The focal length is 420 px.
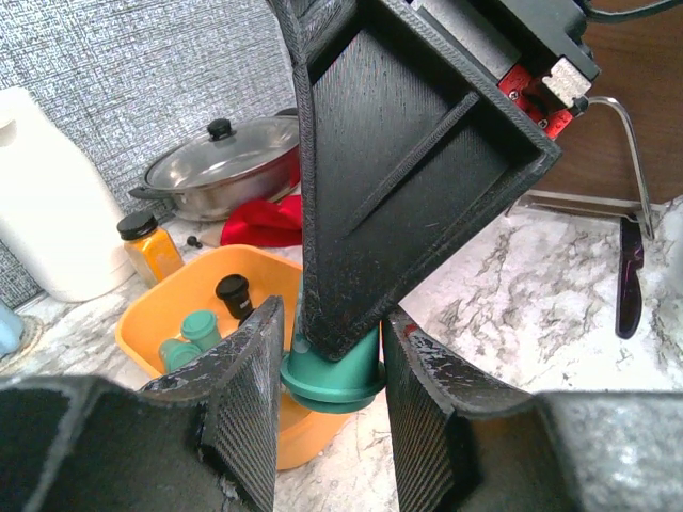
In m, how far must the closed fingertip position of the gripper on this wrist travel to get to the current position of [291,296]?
0.303

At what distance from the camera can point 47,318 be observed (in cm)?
53.5

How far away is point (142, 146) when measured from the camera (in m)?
0.696

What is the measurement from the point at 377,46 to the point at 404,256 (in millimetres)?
53

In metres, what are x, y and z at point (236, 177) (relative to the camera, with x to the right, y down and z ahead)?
(-0.140, -0.107, 0.556)

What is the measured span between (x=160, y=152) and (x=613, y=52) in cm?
65.9

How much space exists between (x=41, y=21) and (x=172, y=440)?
2.319 feet

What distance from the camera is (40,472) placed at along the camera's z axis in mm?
30

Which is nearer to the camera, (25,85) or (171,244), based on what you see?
(171,244)

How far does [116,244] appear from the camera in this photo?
542 mm

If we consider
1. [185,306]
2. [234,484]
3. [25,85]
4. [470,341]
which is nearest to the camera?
[234,484]

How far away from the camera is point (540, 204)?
0.519m

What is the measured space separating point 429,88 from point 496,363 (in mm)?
316

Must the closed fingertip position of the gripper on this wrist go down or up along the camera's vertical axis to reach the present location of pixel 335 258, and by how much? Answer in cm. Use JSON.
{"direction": "up", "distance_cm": 1.8}

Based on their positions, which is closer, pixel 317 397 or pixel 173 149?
pixel 317 397

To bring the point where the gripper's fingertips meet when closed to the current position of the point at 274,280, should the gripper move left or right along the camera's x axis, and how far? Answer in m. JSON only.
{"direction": "left", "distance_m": 0.066}

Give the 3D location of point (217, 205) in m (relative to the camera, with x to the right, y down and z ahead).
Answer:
(-0.175, -0.074, 0.590)

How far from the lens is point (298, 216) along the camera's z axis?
531mm

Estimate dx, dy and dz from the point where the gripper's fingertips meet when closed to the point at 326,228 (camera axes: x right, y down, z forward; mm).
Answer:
(2, -26, -36)

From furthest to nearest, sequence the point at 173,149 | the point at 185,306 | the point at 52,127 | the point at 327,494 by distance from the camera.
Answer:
the point at 173,149 > the point at 52,127 > the point at 185,306 > the point at 327,494

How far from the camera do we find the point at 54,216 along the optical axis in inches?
19.07

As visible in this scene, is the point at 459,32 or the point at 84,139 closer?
the point at 459,32

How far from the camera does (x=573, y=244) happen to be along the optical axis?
466 millimetres

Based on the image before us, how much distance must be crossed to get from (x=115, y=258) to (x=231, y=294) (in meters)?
0.213

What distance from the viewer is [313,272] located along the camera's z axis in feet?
0.386

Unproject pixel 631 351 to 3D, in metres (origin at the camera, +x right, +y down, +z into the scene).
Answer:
(0.245, 0.079, 0.350)

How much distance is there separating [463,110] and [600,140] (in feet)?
1.397
